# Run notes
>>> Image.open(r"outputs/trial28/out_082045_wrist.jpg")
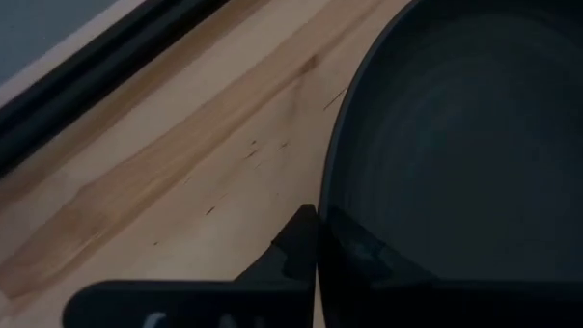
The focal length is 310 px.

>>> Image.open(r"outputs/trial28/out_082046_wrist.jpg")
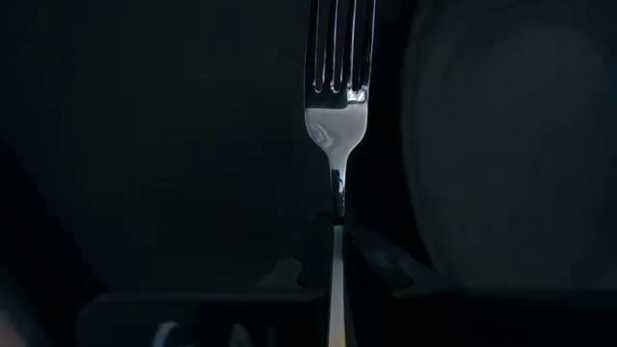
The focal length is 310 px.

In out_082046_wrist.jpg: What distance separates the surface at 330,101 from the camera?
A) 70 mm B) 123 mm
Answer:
B
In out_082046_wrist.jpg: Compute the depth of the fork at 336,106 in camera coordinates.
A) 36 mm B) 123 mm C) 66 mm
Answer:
B
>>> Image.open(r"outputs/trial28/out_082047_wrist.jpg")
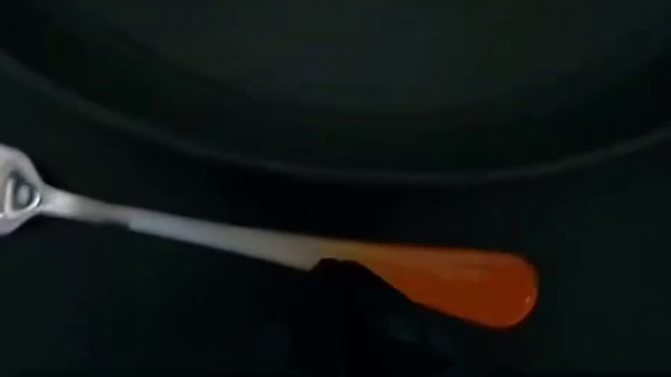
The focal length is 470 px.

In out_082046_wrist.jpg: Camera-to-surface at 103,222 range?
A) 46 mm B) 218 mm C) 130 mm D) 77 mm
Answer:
C
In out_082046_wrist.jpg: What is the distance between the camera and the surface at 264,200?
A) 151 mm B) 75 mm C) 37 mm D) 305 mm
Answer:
A
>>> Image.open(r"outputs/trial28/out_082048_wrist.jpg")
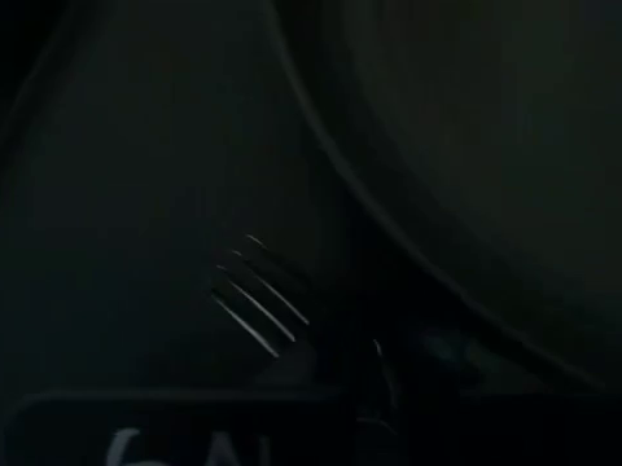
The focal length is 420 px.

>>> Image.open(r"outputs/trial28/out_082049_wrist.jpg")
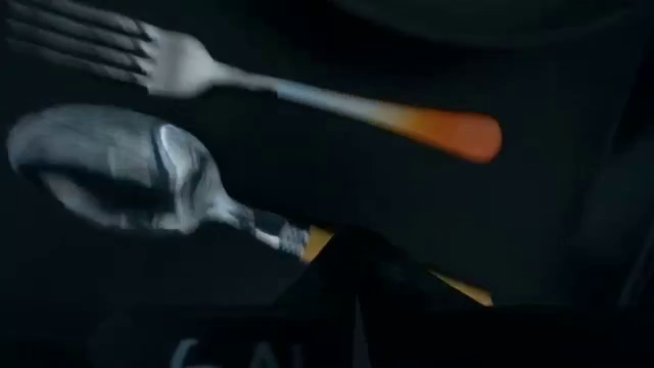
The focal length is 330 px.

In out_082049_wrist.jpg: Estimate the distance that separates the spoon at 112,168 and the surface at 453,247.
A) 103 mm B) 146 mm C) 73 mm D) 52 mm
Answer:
B
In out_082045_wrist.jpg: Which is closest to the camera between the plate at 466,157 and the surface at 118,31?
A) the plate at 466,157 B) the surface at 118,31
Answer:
A
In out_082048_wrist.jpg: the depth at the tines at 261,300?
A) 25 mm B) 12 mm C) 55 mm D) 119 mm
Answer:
D
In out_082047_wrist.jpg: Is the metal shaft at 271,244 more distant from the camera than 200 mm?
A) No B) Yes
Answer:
A
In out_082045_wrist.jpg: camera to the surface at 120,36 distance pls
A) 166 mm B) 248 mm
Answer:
A
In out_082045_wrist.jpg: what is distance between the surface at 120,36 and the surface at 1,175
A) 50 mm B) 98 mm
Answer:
B
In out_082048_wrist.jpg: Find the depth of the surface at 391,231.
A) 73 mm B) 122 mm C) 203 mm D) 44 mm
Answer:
B
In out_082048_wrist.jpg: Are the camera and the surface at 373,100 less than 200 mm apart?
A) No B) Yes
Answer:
B
